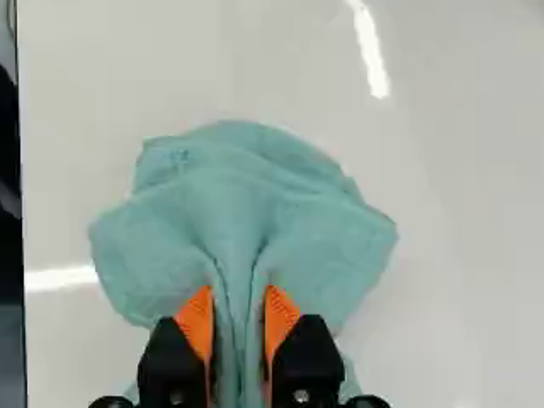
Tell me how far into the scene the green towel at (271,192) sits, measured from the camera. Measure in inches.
8.1 inches.
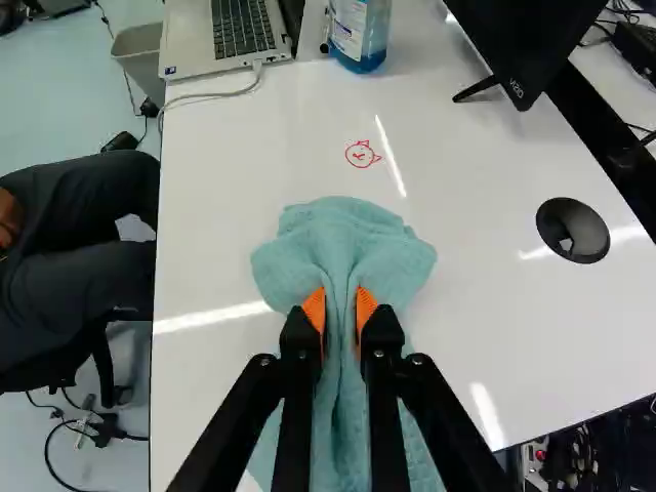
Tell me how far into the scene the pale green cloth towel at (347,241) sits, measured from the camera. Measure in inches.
8.2 inches.
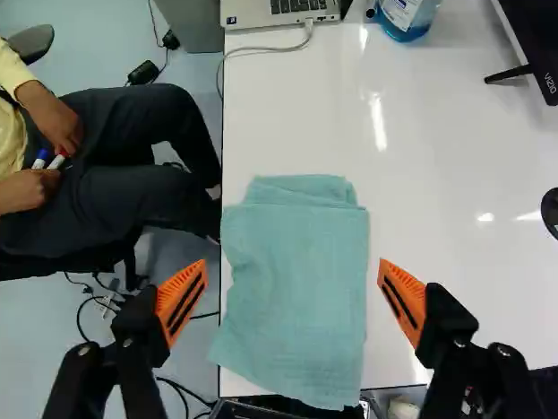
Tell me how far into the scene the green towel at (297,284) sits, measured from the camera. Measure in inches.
10.5 inches.
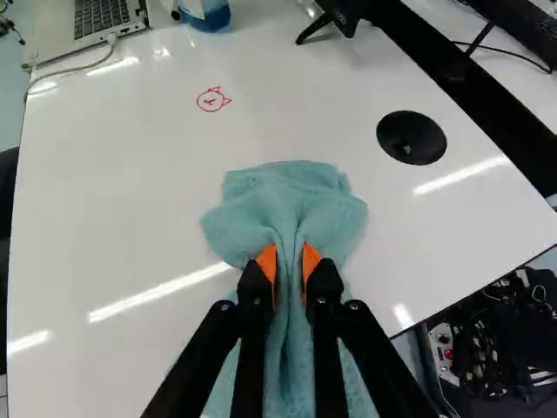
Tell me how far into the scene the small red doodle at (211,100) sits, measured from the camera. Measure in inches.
11.9 inches.
